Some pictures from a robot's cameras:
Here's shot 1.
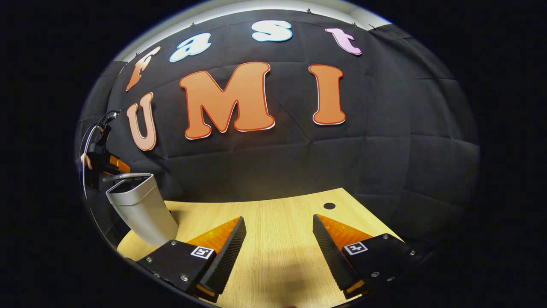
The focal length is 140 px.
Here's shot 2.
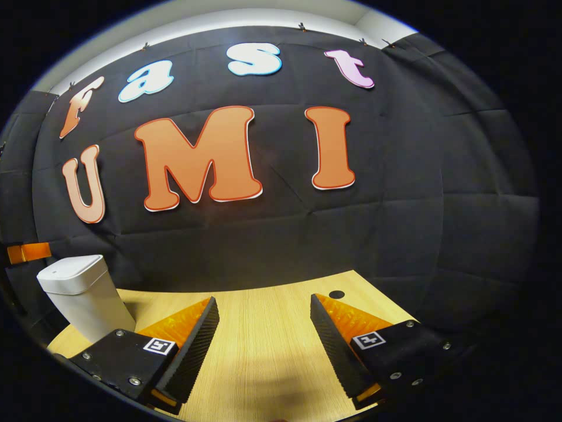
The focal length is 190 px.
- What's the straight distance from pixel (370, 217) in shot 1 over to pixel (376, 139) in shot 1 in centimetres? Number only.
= 53.2
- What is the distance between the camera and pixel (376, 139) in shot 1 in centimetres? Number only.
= 68.2
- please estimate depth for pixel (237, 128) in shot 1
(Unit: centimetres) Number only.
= 55.6
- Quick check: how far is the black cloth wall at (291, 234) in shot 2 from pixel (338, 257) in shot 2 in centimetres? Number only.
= 26.7
